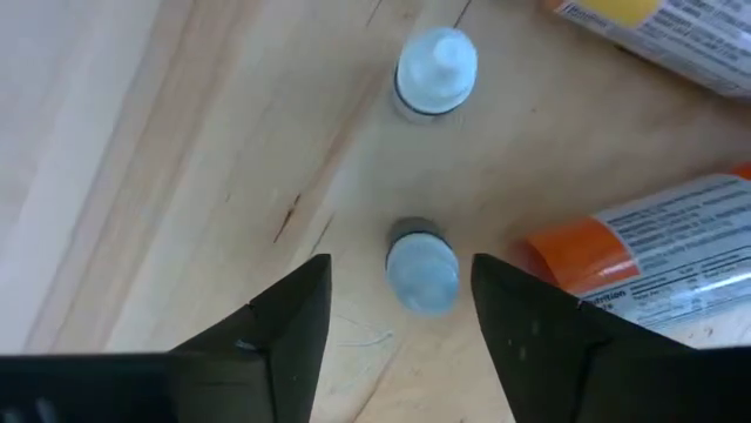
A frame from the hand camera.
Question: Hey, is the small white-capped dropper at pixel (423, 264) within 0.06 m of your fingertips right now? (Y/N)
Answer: Y

